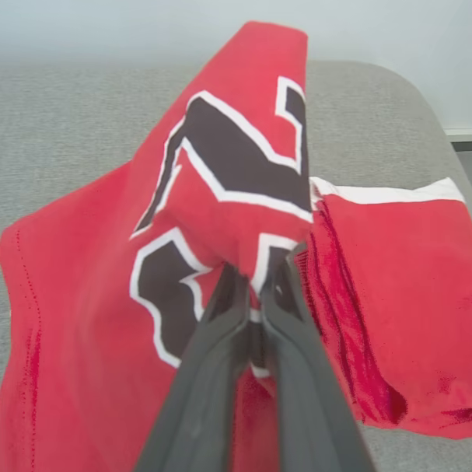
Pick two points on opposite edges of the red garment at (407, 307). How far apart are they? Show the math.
Physical size ≈ 16.2 cm
Edge pixels: (363, 187), (456, 438)
Apparent size = √((456 - 363)² + (438 - 187)²) = 268 px
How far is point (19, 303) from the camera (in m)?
0.220
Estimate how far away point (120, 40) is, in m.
0.444
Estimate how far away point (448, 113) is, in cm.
66.1
